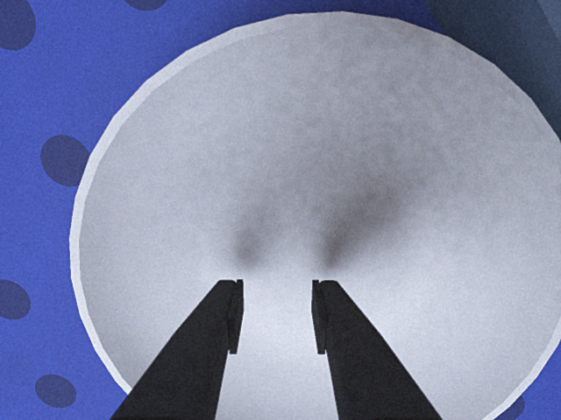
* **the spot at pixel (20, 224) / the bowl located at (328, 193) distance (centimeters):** 12.8
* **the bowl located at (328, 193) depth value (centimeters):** 13.2
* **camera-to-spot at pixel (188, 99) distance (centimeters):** 10.4
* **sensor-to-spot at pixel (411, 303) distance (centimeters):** 14.3
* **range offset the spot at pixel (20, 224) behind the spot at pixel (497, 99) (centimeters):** 5.0
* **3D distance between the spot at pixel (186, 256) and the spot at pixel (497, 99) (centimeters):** 11.7
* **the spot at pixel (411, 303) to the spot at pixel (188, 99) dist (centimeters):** 11.6
